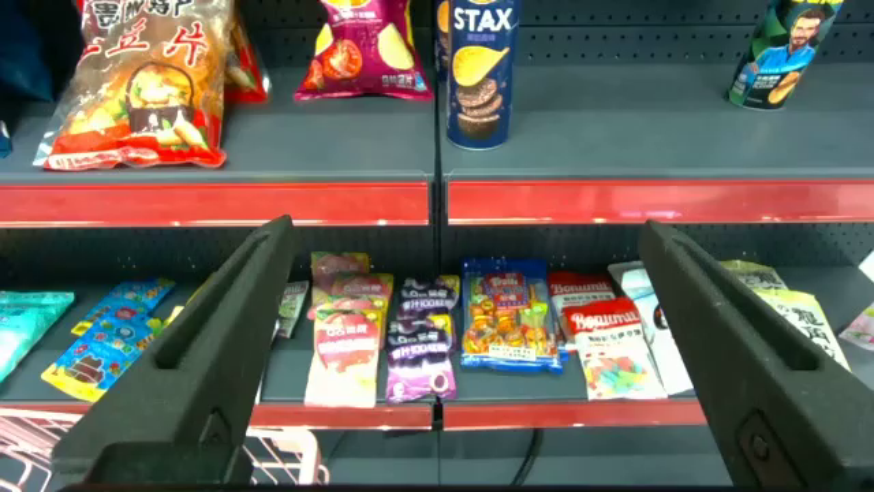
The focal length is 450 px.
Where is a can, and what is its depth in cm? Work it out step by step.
Position in the image: (790, 33)
Edges: (754, 33), (809, 63)
Apparent span = √((809 − 754)² + (63 − 33)²) = 63 px
Actual span ≈ 6.5 cm
Distance from the camera = focal length × actual span ÷ apparent span = 450 × 6.5 ÷ 63 = 46.4 cm
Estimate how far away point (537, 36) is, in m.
0.615
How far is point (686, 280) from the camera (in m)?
0.107
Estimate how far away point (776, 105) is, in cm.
52.4
